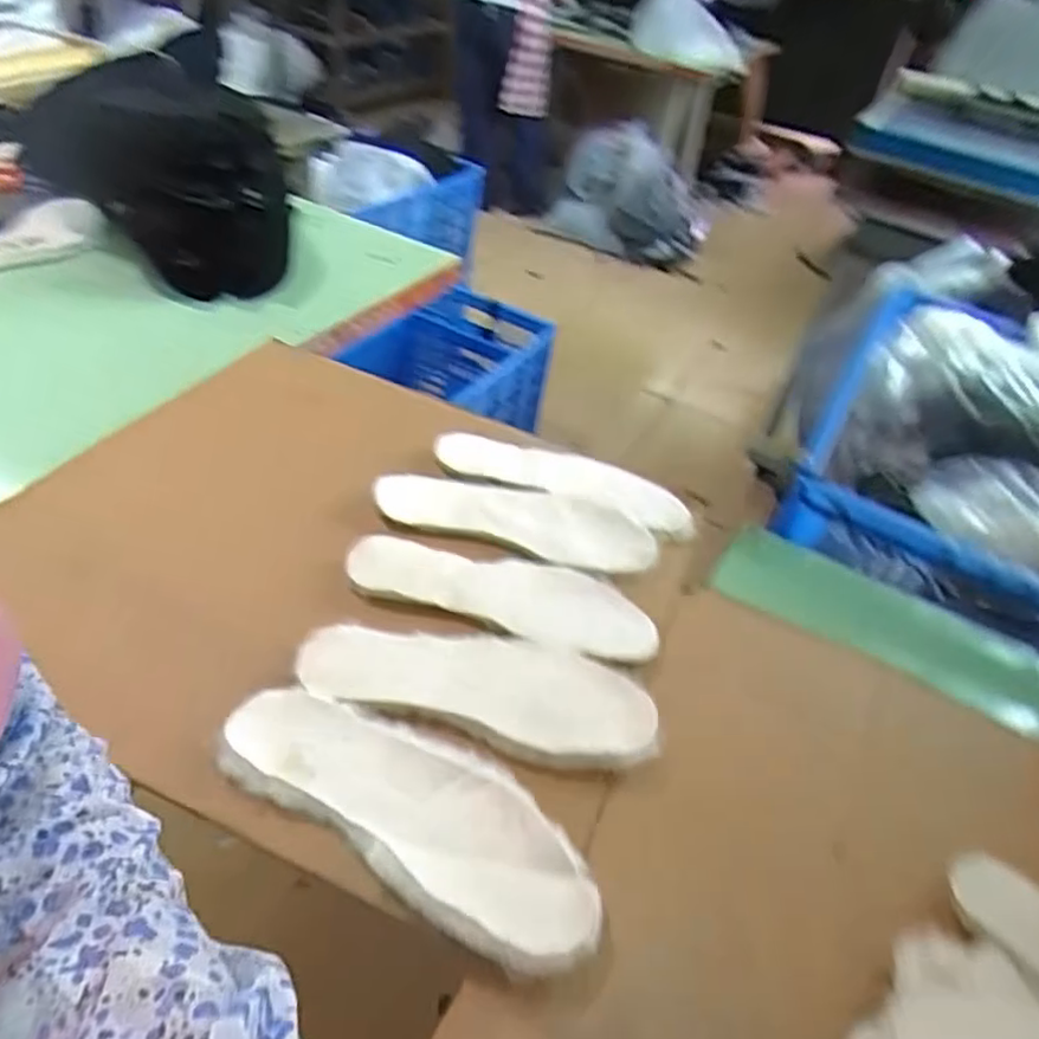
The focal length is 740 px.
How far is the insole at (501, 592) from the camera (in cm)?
67.0
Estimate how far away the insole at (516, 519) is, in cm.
74.7
